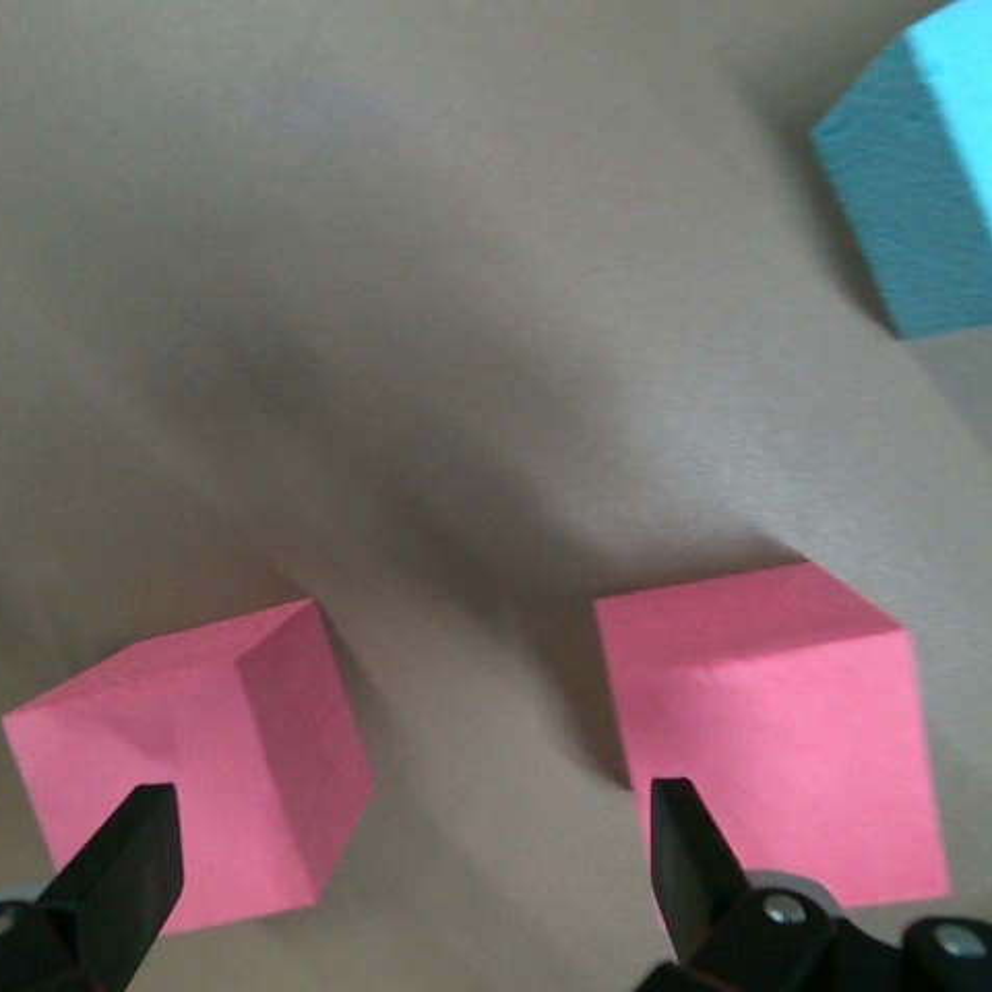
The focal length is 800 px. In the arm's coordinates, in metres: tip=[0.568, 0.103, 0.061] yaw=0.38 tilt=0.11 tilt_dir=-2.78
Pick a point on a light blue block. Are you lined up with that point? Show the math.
Light blue block: at (972, 153)
Where the gripper would land: (455, 682)
Error right in the image ~ 0.105 m
Error up in the image ~ 0.124 m
Image right, in the arm's axes = (cos(yaw), sin(yaw)) = (cos(0.38), sin(0.38)) = (0.929, 0.371)
Image up, in the arm's axes = (-sin(yaw), cos(yaw)) = (-0.371, 0.929)
Move = error right * image right + error up * image up = 0.105 * (0.929, 0.371) + 0.124 * (-0.371, 0.929) = (0.052, 0.154) m
Goal = tip + move = (0.568, 0.103) + (0.052, 0.154) = (0.620, 0.257) m
Distance to move = sqrt(0.052**2 + 0.154**2) = 0.163 m
Lined up (within 0.02 m)? 0.163 >= 0.02, so no
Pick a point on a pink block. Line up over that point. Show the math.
Pink block: at (765, 687)
Where the gripper would land: (455, 682)
Error right in the image ~ 0.070 m
Error up in the image ~ 0.022 m
Image right, in the arm's axes = (cos(yaw), sin(yaw)) = (cos(0.38), sin(0.38)) = (0.929, 0.371)
Image up, in the arm's axes = (-sin(yaw), cos(yaw)) = (-0.371, 0.929)
Move = error right * image right + error up * image up = 0.070 * (0.929, 0.371) + 0.022 * (-0.371, 0.929) = (0.057, 0.046) m
Goal = tip + move = (0.568, 0.103) + (0.057, 0.046) = (0.625, 0.149) m
Distance to move = sqrt(0.057**2 + 0.046**2) = 0.073 m
Lined up to begin with (within 0.02 m)? 0.073 >= 0.02, so no
